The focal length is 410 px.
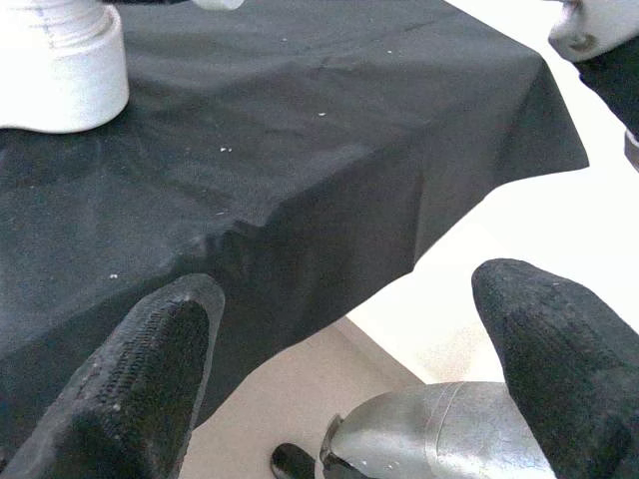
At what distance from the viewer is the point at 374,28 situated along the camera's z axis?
33.0 centimetres

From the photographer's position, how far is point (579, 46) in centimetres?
16.6

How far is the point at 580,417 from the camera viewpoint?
6.2 cm

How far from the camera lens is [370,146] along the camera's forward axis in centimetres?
23.8

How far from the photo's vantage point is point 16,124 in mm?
165

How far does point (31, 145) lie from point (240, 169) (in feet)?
0.31

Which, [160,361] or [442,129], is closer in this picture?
[160,361]

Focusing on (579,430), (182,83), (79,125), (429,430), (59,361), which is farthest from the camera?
(429,430)

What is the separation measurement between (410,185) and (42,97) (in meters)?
0.20

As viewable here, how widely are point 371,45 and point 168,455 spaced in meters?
0.31

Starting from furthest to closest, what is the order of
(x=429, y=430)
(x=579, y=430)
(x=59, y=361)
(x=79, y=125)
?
(x=429, y=430)
(x=79, y=125)
(x=59, y=361)
(x=579, y=430)

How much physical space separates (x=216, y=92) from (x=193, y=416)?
0.657 feet

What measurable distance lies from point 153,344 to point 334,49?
27.8cm

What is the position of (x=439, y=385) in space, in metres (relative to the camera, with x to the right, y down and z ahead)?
(0.097, 0.128, 0.351)

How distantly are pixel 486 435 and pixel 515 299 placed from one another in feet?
0.80

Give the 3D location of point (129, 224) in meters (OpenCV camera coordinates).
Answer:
(-0.084, -0.006, 0.170)

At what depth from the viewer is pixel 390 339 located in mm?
847

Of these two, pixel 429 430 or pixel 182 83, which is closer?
pixel 182 83

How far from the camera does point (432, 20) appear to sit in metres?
0.36

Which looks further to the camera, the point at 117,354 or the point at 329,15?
the point at 329,15

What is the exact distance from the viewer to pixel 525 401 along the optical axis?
7.8 centimetres

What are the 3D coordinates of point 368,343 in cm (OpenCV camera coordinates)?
(8.8, 22.3, 85.5)

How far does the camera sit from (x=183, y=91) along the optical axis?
9.01 inches
